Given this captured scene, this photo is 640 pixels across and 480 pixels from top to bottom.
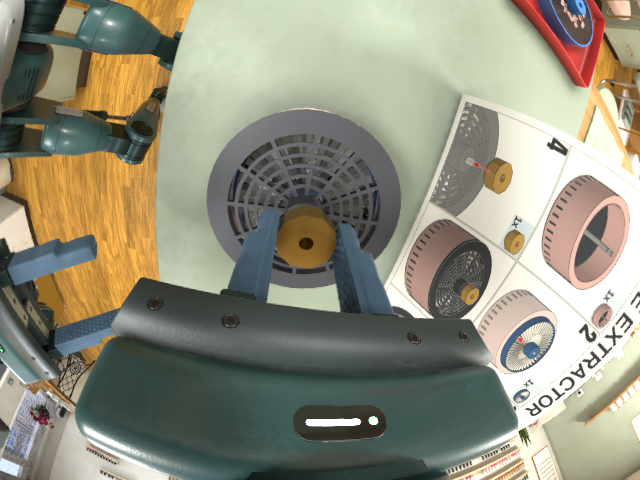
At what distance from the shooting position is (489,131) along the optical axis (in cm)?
21.0

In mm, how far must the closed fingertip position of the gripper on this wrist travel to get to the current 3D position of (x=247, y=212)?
77

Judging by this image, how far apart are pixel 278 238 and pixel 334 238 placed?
0.032 m

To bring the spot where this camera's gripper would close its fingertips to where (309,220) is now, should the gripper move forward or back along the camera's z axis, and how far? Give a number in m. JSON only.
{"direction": "back", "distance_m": 0.018}

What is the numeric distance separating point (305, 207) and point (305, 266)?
3.6 cm

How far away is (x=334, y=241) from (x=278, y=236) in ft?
0.105

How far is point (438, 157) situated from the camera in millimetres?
272

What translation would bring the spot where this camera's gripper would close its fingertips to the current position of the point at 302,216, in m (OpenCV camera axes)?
(-0.001, -0.007, -0.019)

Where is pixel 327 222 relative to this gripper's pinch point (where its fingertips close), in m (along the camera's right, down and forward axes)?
(0.013, -0.004, -0.015)

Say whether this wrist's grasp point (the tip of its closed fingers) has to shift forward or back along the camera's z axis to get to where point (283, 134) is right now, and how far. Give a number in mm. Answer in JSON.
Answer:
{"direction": "forward", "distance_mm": 22}

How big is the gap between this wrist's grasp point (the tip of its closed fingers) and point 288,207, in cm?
4.6

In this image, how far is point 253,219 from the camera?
0.803 feet

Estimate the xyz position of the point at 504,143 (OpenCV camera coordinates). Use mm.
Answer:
(194, -102, 199)

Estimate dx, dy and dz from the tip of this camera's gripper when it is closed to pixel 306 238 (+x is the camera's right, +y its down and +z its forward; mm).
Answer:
(0, 5, 3)

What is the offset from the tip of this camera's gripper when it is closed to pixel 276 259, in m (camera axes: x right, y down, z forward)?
(-0.033, 0.024, 0.083)

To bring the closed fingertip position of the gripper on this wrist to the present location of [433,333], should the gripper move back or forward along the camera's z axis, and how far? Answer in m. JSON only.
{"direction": "back", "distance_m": 0.085}

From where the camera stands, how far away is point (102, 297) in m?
1.445

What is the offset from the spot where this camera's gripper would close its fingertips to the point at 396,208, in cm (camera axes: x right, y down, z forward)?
(7.5, -2.2, 5.8)

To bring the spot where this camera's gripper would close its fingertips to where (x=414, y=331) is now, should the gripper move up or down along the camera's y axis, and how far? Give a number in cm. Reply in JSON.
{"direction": "down", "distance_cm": 3.3}

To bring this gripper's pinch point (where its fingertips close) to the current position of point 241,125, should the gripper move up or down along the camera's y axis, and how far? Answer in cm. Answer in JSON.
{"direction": "up", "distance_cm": 12.0}
